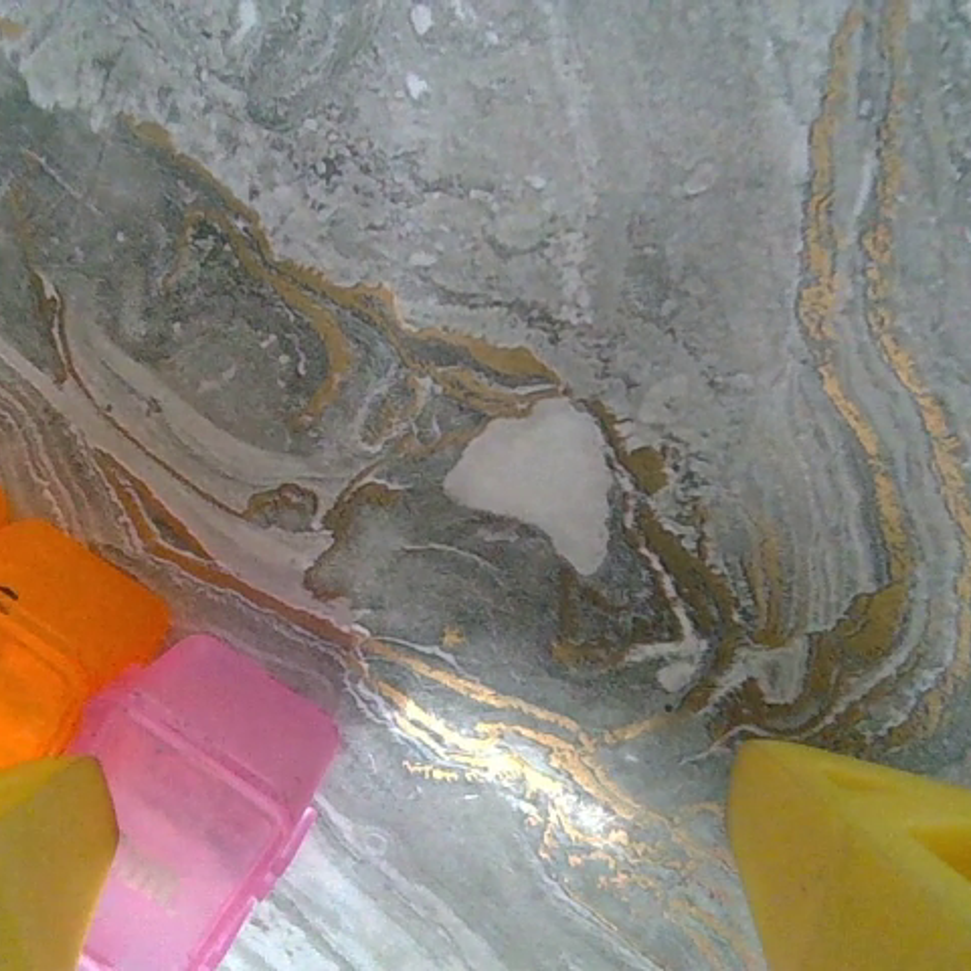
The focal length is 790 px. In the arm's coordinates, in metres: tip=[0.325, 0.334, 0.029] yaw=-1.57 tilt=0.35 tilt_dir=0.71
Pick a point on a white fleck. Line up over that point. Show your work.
White fleck: pixel (535, 470)
Where the gripper would land: (441, 730)
Offset right in the picture ~ 0.012 m
Offset up in the picture ~ 0.036 m
Picture right, in the arm's axes = (cos(yaw), sin(yaw)) = (cos(-1.57), sin(-1.57)) = (0.001, -1.000)
Picture up, in the arm's axes = (-sin(yaw), cos(yaw)) = (1.000, 0.001)
Move = offset right * picture right + offset up * picture up = 0.012 * (0.001, -1.000) + 0.036 * (1.000, 0.001) = (0.036, -0.012) m
Target = tip + move = (0.325, 0.334) + (0.036, -0.012) = (0.361, 0.322) m
Length of the move = sqrt(0.036**2 + (-0.012)**2) = 0.038 m
Lined up already (within 0.02 m)? 0.038 >= 0.02, so no
